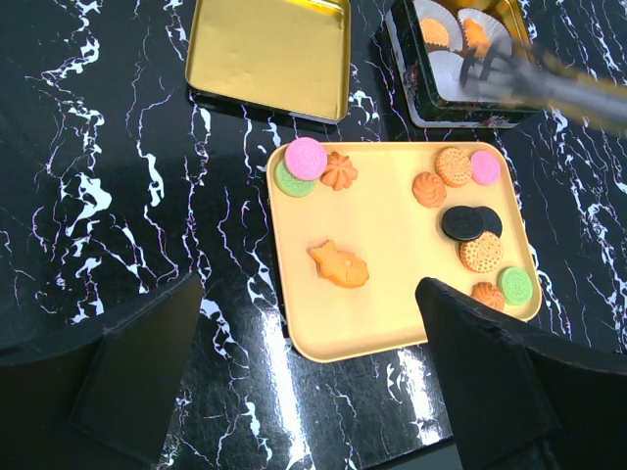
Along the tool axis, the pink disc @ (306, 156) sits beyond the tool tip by two hundred thirty-three millimetres.
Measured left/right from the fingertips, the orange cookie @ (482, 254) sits one hundred eighty-eight millimetres to the right.
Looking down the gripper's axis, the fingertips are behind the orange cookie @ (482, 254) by one hundred eighty-two millimetres.
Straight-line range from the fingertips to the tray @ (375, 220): two hundred seventy-six millimetres.
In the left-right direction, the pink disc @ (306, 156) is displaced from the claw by nine millimetres to the left.
